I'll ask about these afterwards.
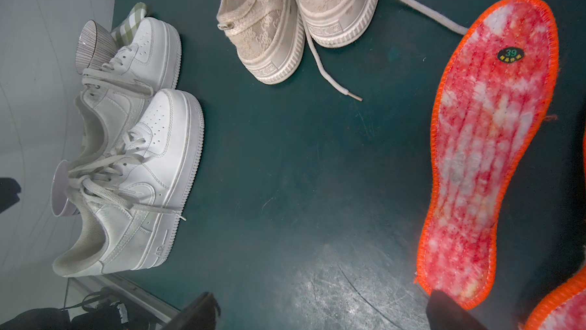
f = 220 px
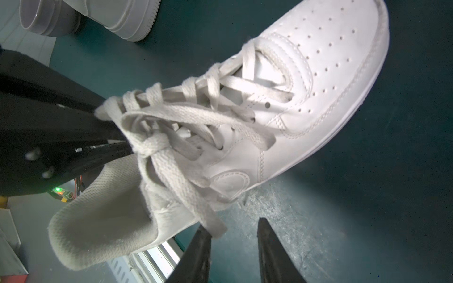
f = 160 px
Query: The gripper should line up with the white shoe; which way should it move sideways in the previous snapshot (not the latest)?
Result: Left
